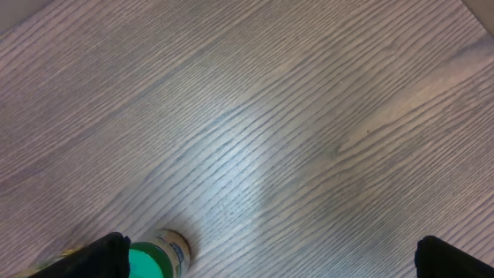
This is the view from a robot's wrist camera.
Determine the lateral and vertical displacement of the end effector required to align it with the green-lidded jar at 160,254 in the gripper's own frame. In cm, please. Left: 11.6 cm and down: 13.9 cm
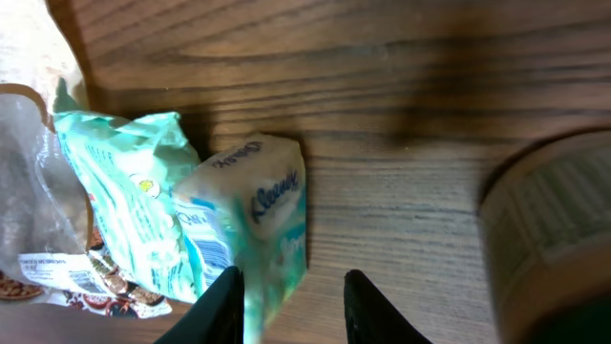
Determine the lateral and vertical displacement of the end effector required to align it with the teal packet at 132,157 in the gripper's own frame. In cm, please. Left: 6.2 cm and up: 2.9 cm
